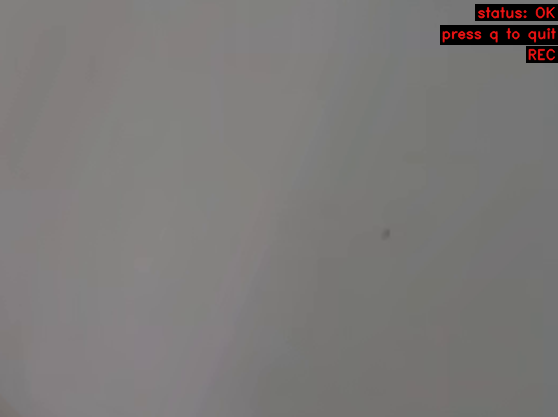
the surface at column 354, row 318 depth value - 44 cm.
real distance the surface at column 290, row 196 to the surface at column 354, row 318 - 5 cm.
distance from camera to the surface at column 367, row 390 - 44 cm.
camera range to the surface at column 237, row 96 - 45 cm.
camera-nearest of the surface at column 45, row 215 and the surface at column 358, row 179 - The surface at column 358, row 179.
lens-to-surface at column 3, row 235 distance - 53 cm.
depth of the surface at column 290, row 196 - 44 cm.
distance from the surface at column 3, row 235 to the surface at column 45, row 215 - 3 cm.
